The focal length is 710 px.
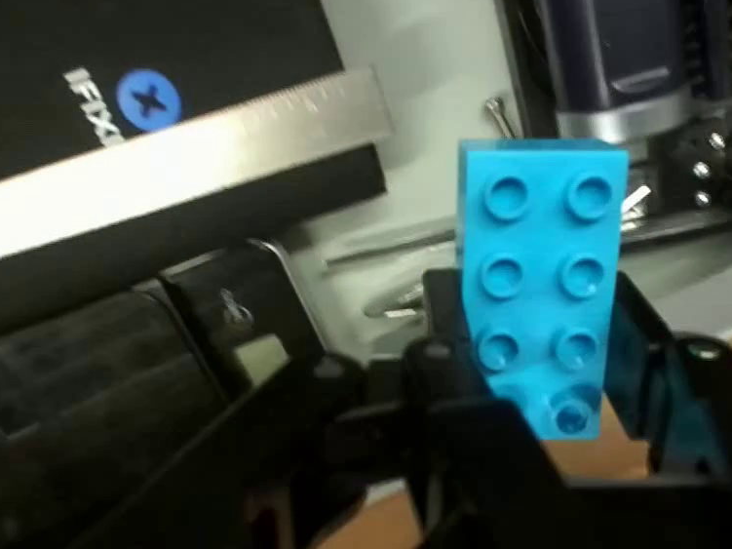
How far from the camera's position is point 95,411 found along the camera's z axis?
0.341m

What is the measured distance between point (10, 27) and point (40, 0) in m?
0.016

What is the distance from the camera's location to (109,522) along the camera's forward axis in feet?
0.285

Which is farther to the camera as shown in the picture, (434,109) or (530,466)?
(434,109)

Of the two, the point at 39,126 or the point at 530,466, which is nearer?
the point at 530,466

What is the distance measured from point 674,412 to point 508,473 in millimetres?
51

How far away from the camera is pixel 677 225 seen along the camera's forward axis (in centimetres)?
32.5

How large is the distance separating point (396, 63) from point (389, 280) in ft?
0.325

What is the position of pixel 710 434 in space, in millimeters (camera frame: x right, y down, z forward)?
(47, 22, 95)

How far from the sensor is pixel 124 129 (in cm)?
29.2

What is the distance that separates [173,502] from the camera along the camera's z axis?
0.089 meters

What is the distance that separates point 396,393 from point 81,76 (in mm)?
222

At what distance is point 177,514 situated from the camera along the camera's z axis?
3.44 inches

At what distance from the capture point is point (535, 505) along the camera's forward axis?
0.079 m

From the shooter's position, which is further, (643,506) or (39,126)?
(39,126)

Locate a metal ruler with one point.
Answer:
(167,158)

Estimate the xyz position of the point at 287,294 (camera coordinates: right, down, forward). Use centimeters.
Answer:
(-3.6, 0.9, 33.0)

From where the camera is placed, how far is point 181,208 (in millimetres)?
302
